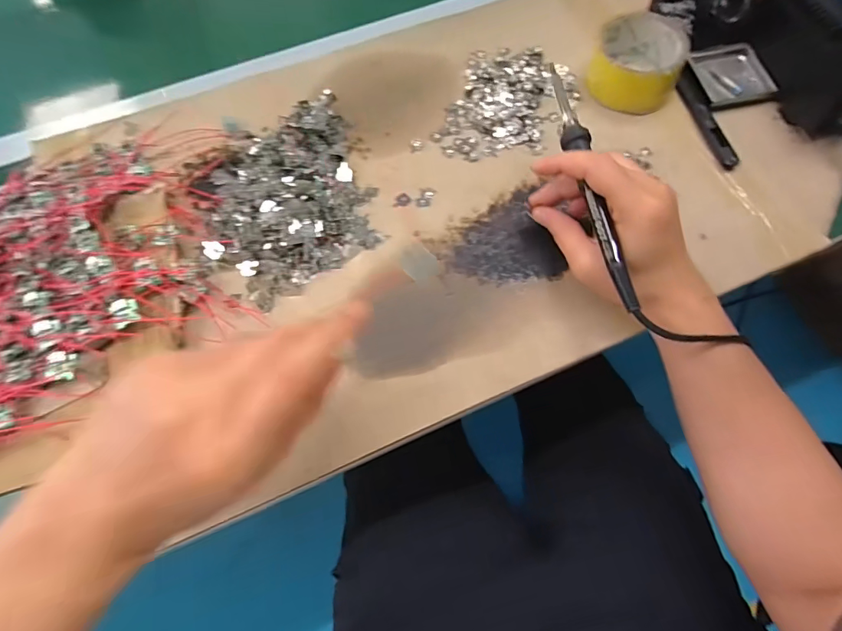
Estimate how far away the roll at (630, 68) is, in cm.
43.1
